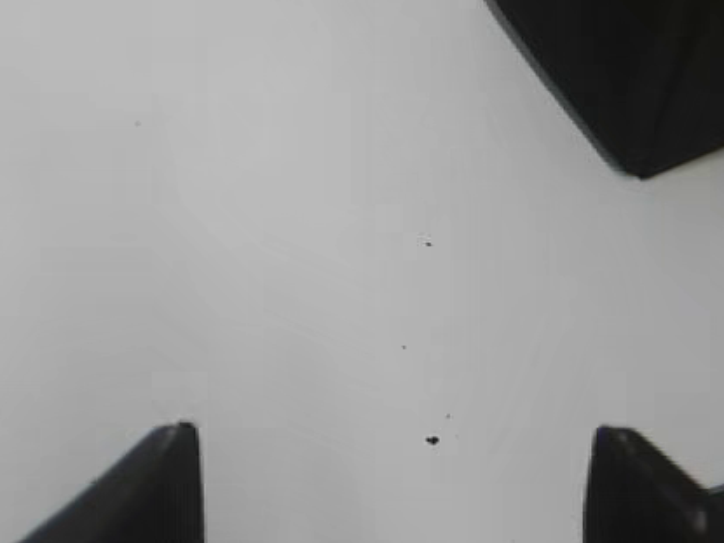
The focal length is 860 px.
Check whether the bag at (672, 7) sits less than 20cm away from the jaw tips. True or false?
false
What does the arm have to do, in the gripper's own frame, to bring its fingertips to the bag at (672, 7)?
right by 11.4cm / up by 4.3cm / forward by 25.4cm
